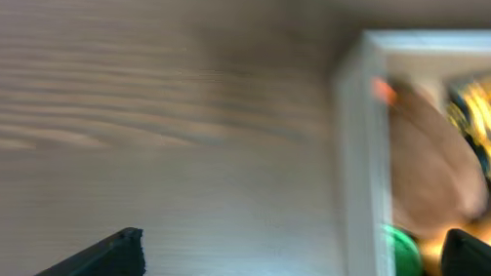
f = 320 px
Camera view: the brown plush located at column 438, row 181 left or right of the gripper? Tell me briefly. Confirmed: right.
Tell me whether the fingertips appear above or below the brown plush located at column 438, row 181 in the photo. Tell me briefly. The fingertips appear below the brown plush located at column 438, row 181 in the photo.
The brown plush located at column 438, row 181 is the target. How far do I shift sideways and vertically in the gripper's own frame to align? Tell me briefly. The gripper should go 0.100 m right and 0.047 m down.
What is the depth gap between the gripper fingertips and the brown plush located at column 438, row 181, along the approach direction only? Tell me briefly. Still 0.102 m.
